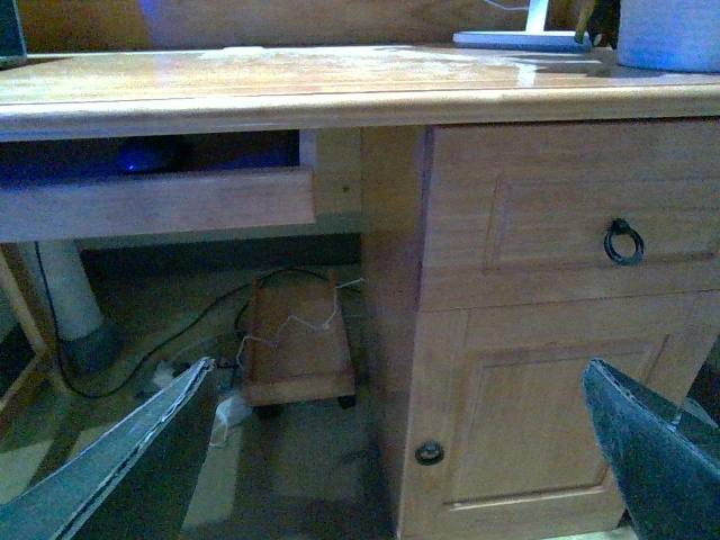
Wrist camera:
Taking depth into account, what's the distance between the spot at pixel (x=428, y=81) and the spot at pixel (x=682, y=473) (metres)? approximately 0.384 m
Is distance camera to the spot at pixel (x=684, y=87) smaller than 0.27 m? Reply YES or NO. NO
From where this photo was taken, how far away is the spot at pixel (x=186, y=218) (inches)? approximately 15.3 in
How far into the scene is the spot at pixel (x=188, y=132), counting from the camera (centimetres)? approximately 34.6 cm
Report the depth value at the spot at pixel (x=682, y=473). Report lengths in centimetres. approximately 7.4 cm
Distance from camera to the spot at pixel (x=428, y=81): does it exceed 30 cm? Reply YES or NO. YES
